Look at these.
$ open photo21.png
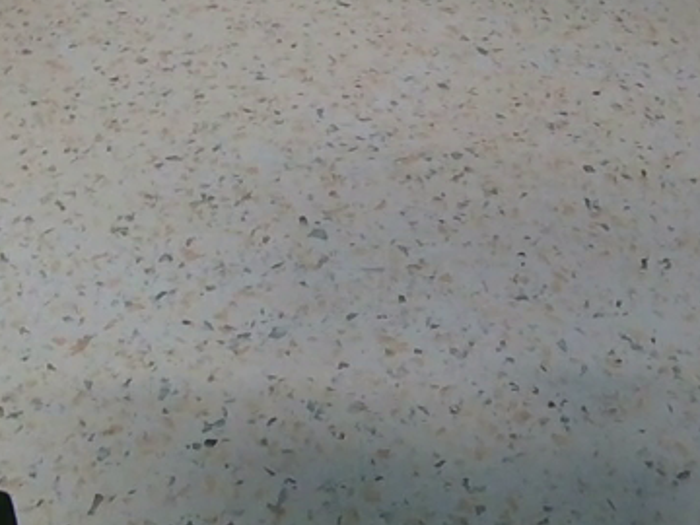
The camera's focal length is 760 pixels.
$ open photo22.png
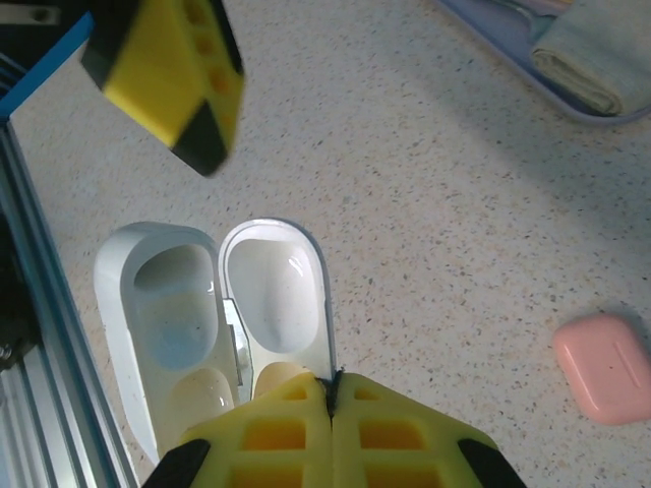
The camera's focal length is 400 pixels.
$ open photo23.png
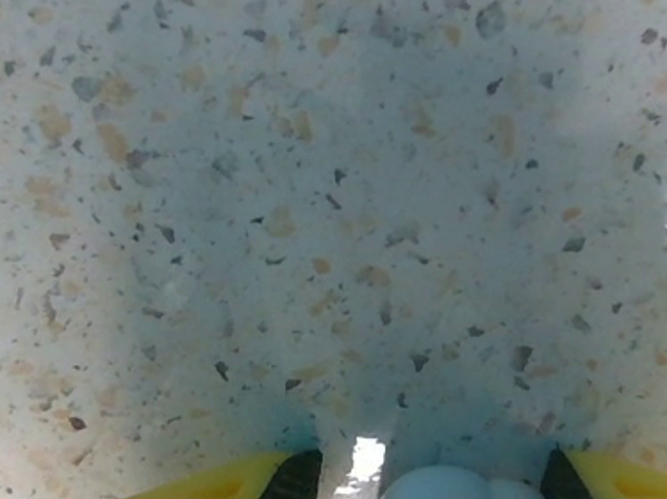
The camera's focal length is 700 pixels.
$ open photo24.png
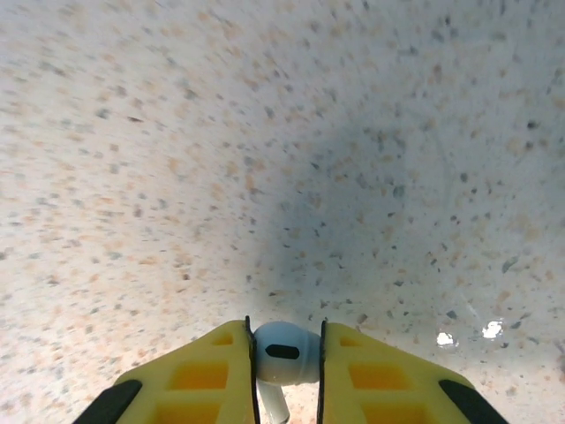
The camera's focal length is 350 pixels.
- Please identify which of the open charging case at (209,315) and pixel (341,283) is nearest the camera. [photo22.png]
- Depth-wise, of the open charging case at (209,315) and pixel (341,283), the nearer is the open charging case at (209,315).
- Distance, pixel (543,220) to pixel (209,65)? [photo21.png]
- The 3D distance between pixel (543,220) and pixel (209,65) comes to 12.8 centimeters.
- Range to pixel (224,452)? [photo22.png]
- Pixel (224,452) lies at roughly 5.8 centimeters from the camera.
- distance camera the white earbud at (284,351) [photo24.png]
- Along the camera's viewing axis, the white earbud at (284,351) is 7.9 centimeters out.
